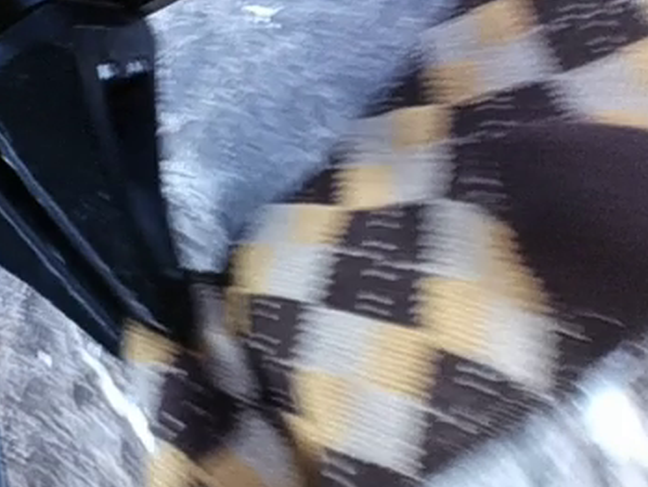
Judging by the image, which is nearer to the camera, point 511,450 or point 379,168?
point 511,450

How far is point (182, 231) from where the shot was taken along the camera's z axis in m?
0.184

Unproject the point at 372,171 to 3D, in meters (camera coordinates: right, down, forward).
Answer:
(0.011, -0.016, 0.143)

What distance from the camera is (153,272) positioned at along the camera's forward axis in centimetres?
13.0

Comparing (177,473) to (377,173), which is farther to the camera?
(377,173)

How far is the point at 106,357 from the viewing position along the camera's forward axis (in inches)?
7.26

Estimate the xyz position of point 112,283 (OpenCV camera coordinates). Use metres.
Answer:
(-0.044, 0.008, 0.128)

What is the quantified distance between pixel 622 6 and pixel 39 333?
8.43 inches

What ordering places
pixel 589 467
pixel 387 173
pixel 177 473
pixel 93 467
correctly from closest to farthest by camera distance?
pixel 589 467 → pixel 177 473 → pixel 387 173 → pixel 93 467

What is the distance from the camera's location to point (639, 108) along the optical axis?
4.18 inches

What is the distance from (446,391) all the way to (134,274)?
66 mm

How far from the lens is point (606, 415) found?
0.092m

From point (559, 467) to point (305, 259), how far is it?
0.073 metres

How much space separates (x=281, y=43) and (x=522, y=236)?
0.110 meters

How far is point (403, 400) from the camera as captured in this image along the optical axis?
115 millimetres

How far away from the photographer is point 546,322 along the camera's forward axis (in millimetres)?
104

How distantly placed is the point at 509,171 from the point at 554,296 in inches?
1.07

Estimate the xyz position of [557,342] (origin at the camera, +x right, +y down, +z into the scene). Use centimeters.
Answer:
(4.0, 1.6, 10.2)

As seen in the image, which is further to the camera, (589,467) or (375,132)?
(375,132)

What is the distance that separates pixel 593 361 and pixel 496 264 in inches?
1.00

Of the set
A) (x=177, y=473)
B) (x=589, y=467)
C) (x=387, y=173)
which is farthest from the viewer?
(x=387, y=173)

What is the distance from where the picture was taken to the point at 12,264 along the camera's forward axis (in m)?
0.119

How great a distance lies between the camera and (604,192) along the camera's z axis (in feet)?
0.341
